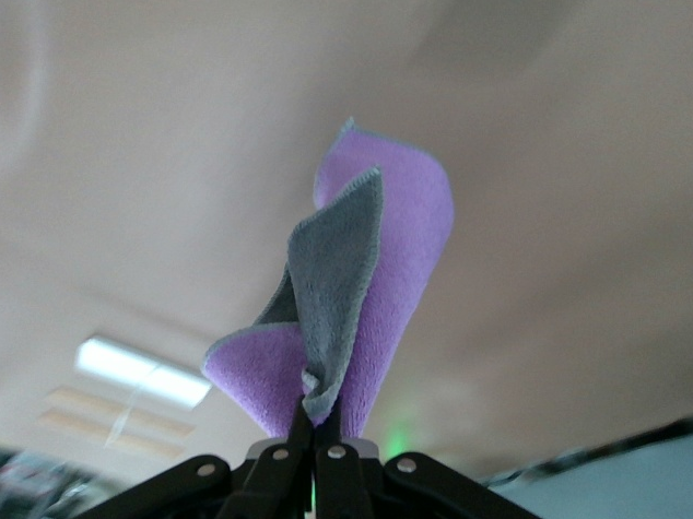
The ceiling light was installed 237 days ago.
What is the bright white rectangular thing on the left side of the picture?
It is a lit ceiling light.

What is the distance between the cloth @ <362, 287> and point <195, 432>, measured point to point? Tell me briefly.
Just about 99.7 centimeters.

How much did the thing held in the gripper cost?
The photo can't show its price.

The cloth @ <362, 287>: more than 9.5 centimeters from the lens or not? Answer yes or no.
yes

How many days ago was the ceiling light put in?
237 days ago.

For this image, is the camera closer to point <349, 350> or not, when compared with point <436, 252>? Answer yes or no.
yes

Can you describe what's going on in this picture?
A black gripper is holding up a folded cloth that is purple on one side and grey on the other. The camera looks up toward a pale ceiling with a bright rectangular light on the left. A faint green glow shows near the gripper.

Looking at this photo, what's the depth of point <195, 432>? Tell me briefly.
99.9 centimeters.

